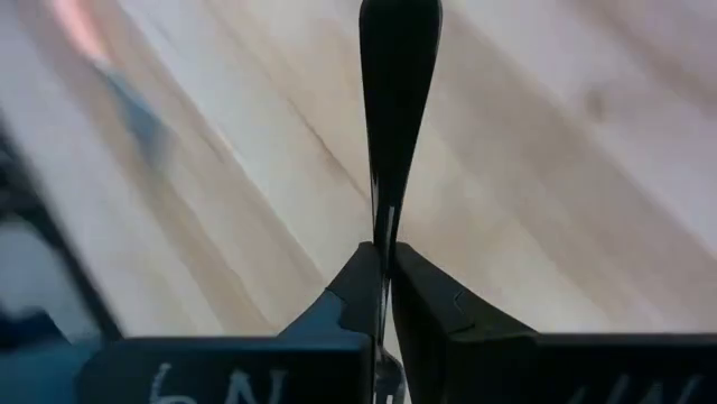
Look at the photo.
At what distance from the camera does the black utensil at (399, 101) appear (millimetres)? About 88 mm.
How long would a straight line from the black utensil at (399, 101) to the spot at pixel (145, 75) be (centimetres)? About 20.9 cm.
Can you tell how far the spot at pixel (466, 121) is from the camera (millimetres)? About 163 mm.
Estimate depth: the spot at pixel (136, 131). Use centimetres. About 23.2 cm.
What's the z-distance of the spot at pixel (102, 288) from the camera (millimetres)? About 244 mm.
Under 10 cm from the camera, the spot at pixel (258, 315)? Nope.
